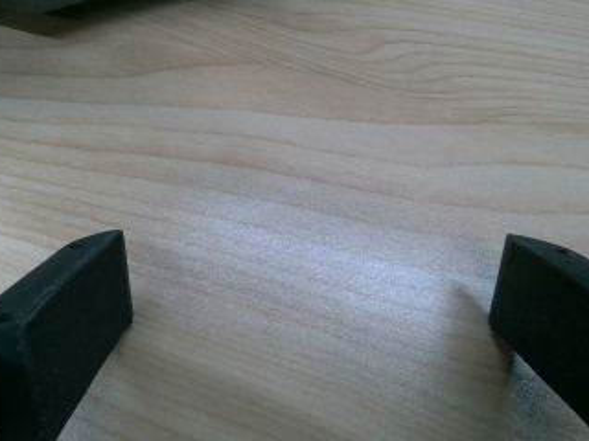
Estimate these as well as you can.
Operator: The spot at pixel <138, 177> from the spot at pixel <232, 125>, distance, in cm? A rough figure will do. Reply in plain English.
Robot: Straight line: 3 centimeters.
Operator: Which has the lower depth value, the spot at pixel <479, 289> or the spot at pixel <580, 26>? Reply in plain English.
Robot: Looks like the spot at pixel <479, 289>.
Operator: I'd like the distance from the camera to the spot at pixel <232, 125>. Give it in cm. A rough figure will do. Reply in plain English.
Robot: 10 centimeters or so.
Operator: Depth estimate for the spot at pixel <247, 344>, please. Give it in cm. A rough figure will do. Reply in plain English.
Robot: Approximately 7 centimeters.
